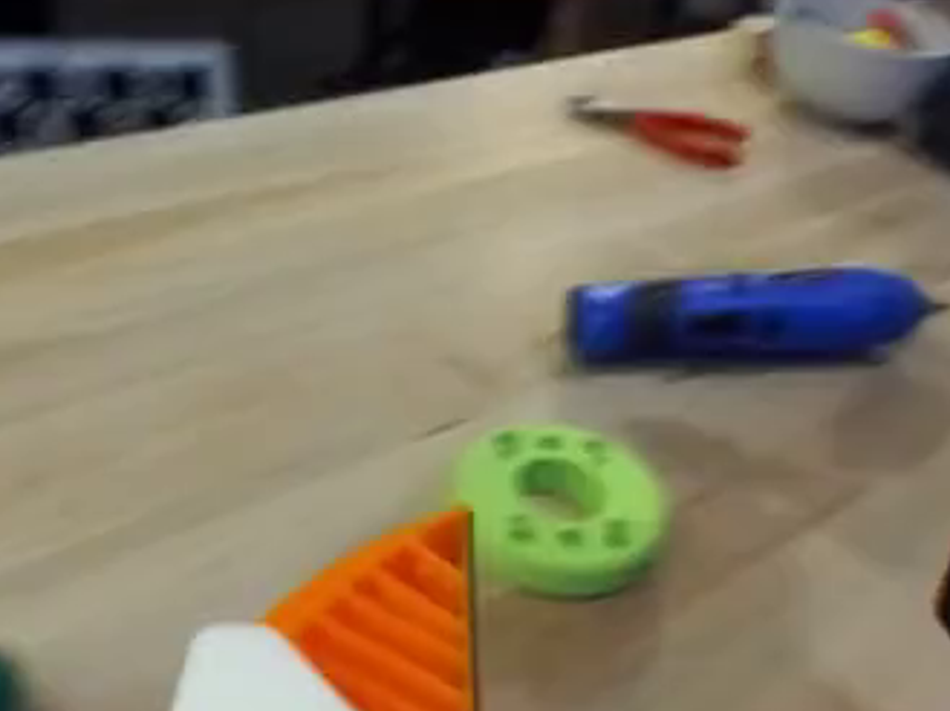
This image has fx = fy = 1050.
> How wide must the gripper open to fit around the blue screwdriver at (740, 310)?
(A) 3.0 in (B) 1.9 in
B
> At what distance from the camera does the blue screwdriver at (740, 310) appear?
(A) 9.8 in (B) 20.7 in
B
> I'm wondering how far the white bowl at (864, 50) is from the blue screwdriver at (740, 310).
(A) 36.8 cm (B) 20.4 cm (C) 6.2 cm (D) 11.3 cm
A
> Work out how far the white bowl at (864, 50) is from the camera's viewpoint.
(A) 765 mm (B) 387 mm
A
